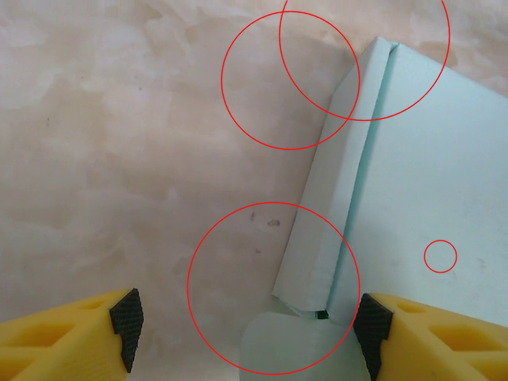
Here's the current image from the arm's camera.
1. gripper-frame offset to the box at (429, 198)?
0.063 metres right, 0.022 metres up, 0.029 metres forward
